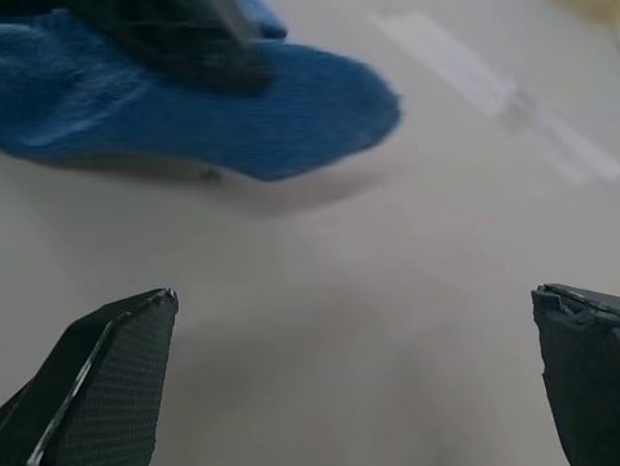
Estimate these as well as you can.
1. What distance separates the point at (86, 13) from the camera? Round it.
About 0.13 m.
2. What is the distance between the camera and the point at (209, 53)? Round it.
About 0.14 m.
3. Can you tell how far the point at (17, 55) is from the camera? Round it.
About 0.16 m.
4. is the camera less than 0.13 m away from the point at (310, 214)
No.
5. Judging by depth only, is the point at (322, 145) nearer to the viewer than the point at (492, 97)?
Yes.
6. How far away from the viewer does the point at (506, 146) sit? Round it.
About 0.28 m.
7. For the log: distance between the point at (492, 97) and the point at (17, 55)? Round it.
About 0.26 m.
8. Straight-line distance, the point at (209, 53) to the point at (322, 145)? Round it.
About 0.05 m.
